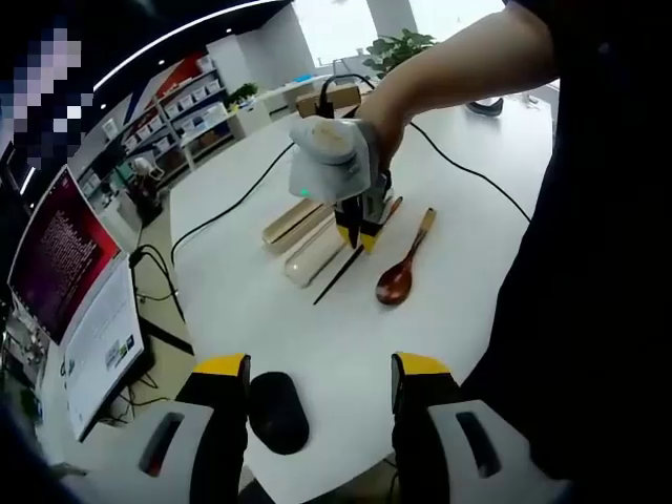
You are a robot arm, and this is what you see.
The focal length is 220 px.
> how far apart the spot at pixel 170,270 and the spot at pixel 144,223
[metres]
roughly 2.190 meters
> Looking at this photo, what's the depth of the spot at pixel 275,328 (metres)?
roughly 0.277 meters
> The spot at pixel 352,234 — depth (metres)?
roughly 0.298 meters
> between the spot at pixel 275,185 and the spot at pixel 315,343 which is further from camera
the spot at pixel 275,185
> Could you estimate how far the spot at pixel 170,270 is from the camera (metres)?
roughly 1.708 meters
> Need depth of the spot at pixel 234,78 from the camera. [metres]
roughly 3.149 meters
